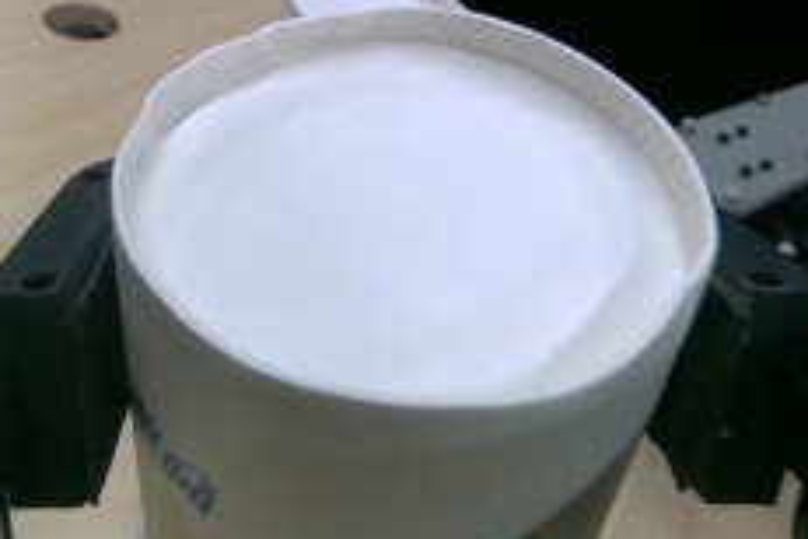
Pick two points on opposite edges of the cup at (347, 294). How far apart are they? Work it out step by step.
Physical span: about 5.4 cm
Edges: (120, 294), (701, 294)
Span in pixels = 701 - 120 = 581 px
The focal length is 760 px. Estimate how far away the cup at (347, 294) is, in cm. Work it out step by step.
Depth = focal length * physical span / span in pixels = 760 * 5.4 / 581 = 7.1 cm
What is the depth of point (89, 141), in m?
0.41
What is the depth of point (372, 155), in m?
0.08
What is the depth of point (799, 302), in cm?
7.0
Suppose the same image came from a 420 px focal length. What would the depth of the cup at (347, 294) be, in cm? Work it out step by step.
Depth = focal length * physical span / span in pixels = 420 * 5.4 / 581 = 3.9 cm
